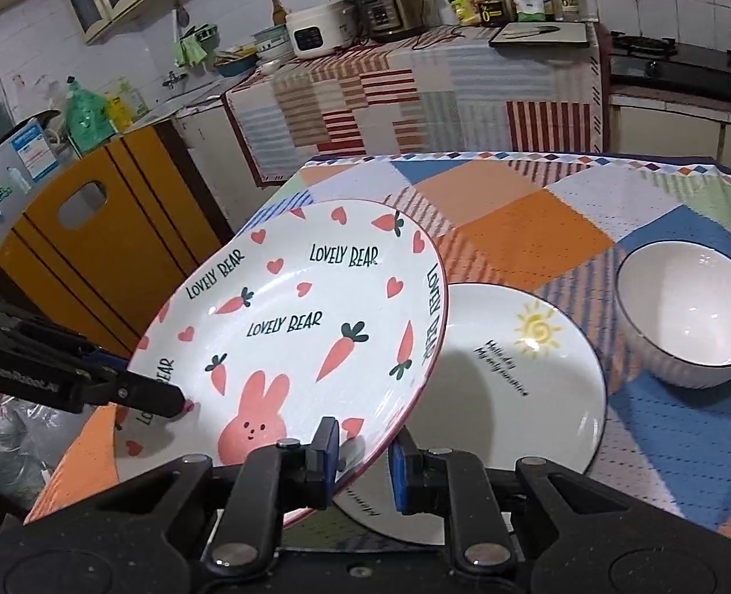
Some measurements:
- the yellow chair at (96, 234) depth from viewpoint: 23.1 inches
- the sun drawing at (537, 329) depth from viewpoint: 11.6 inches
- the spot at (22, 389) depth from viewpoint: 5.2 inches
